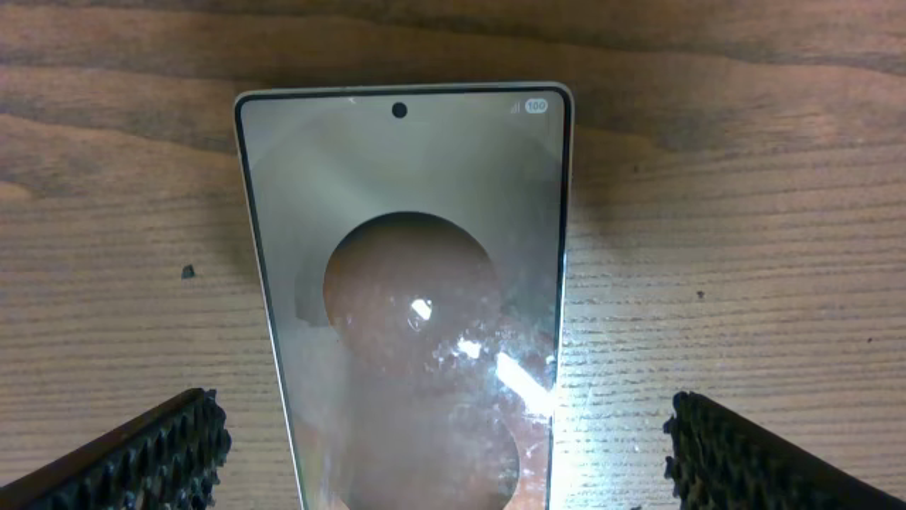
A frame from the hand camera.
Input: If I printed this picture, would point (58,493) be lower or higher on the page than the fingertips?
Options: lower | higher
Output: lower
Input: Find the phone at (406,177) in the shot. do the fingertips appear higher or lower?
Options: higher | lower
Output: lower
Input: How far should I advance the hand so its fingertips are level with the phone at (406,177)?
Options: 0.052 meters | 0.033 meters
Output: 0.033 meters
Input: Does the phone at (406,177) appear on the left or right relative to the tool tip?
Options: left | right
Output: left
